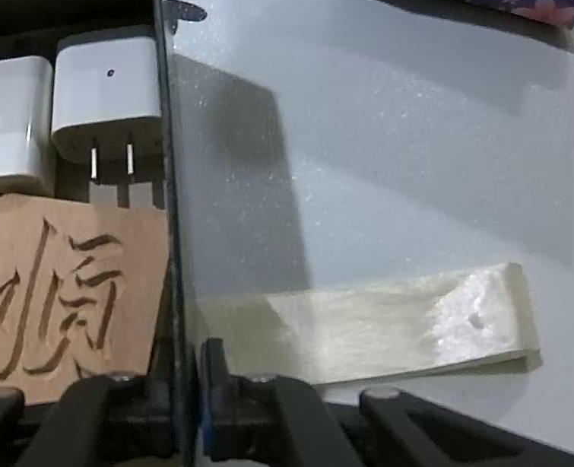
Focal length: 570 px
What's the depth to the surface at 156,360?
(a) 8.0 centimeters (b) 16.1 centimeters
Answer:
b
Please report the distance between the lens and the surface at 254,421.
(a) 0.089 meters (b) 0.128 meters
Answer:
a
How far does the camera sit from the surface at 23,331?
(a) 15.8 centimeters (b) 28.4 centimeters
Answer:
a
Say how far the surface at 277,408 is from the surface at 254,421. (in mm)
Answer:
4 millimeters.
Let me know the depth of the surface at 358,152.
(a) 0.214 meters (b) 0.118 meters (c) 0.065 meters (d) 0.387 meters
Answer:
a
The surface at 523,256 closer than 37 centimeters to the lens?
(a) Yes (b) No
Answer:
a
